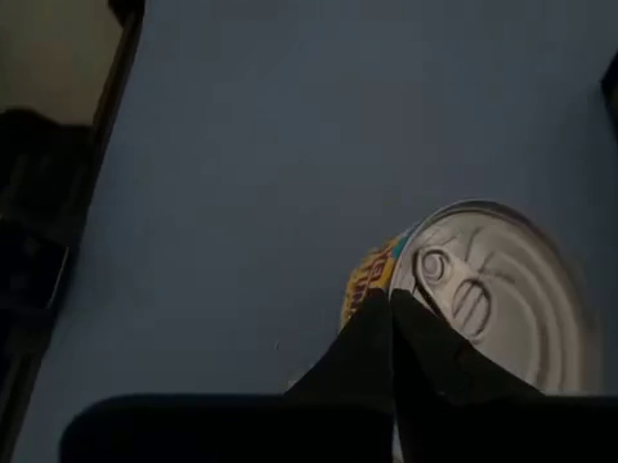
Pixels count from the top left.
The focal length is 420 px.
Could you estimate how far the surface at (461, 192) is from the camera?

22.1 centimeters

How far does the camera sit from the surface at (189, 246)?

24.0 centimeters

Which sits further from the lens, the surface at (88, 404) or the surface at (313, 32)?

the surface at (313, 32)

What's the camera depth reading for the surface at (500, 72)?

25.0 centimeters

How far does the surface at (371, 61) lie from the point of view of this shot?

27.4 centimeters

